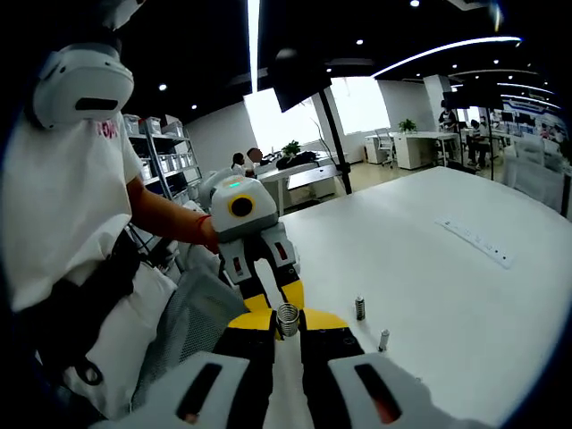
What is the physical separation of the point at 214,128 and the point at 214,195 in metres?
4.777

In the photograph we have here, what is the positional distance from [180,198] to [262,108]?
3068 mm

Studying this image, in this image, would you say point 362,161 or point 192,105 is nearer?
point 192,105

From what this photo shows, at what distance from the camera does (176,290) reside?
0.957 ft

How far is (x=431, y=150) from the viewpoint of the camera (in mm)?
2984

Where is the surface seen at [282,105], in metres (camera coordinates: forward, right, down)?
(1.052, -0.040, -0.749)

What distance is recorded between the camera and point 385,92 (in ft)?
12.887

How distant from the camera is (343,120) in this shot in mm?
4239

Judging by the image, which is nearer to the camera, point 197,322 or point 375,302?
point 197,322

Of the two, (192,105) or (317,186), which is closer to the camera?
(317,186)

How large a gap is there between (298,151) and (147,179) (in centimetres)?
240.2

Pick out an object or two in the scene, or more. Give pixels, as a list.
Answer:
- spring [287, 320]

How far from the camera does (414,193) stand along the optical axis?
67.0 centimetres

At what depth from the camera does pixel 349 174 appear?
158.73 inches

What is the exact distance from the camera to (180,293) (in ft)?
0.958

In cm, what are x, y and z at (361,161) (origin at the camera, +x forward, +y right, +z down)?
(476.5, 200.3, -168.1)

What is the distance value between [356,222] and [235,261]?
504 mm

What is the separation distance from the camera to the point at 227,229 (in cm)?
20.6
